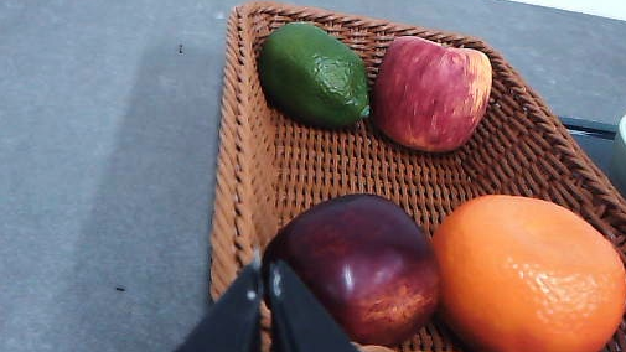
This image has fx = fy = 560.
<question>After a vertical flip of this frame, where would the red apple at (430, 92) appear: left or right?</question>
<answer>Right</answer>
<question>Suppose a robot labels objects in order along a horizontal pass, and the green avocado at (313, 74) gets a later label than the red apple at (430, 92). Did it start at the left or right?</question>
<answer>Right</answer>
